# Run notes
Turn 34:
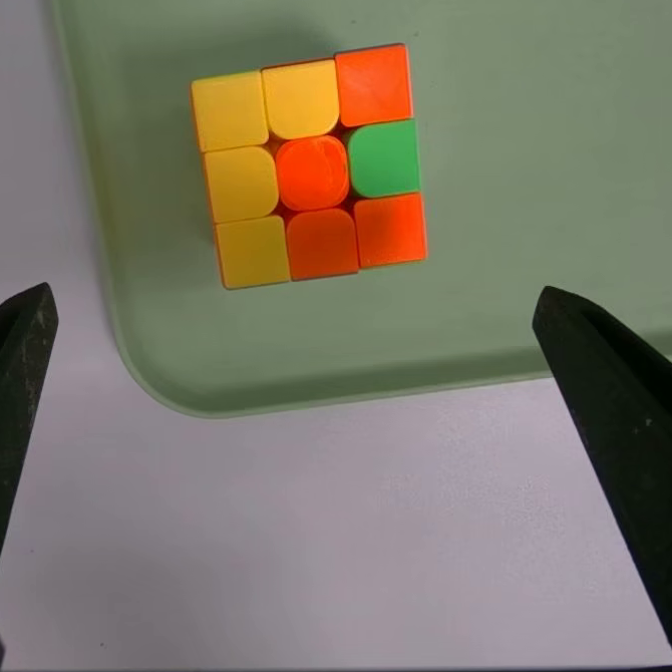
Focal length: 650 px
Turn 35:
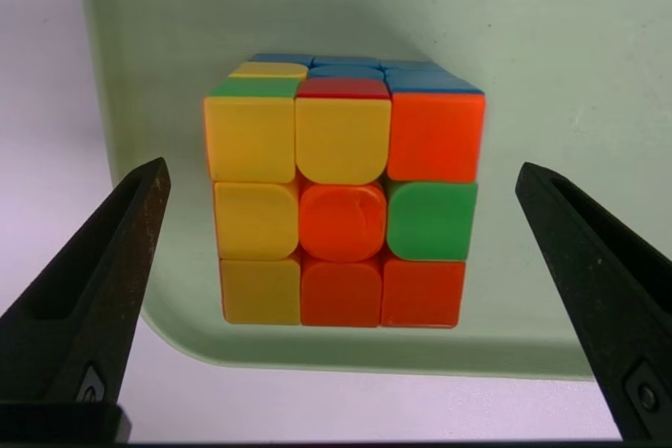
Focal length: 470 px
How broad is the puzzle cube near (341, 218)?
0.7 inches
